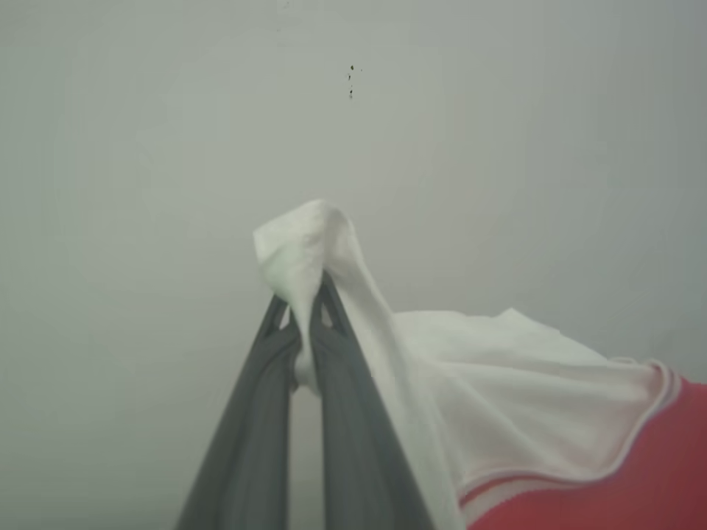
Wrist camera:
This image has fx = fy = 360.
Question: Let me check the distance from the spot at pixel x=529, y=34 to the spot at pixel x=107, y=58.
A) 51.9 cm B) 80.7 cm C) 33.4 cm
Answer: A

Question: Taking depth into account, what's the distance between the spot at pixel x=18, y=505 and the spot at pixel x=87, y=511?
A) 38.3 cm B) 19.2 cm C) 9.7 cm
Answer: C

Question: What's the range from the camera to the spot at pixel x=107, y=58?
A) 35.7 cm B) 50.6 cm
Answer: A

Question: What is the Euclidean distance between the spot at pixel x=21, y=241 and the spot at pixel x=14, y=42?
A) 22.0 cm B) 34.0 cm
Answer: A

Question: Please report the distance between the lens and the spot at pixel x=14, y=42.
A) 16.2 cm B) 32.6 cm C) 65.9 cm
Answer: B

